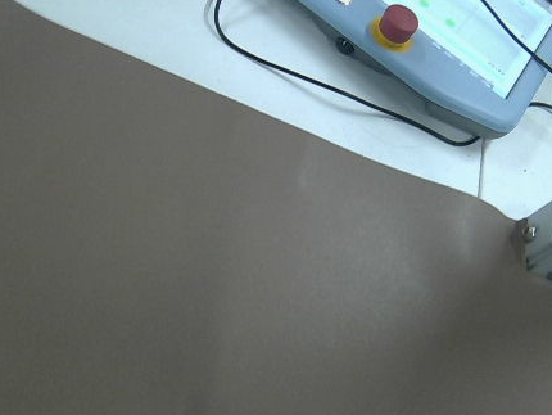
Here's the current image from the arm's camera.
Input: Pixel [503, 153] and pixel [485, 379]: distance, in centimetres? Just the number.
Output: 28.3
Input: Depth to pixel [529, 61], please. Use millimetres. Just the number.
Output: 528
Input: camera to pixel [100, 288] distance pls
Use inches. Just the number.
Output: 9.4
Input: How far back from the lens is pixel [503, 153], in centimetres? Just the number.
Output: 51.2
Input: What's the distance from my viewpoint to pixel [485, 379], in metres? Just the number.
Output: 0.278
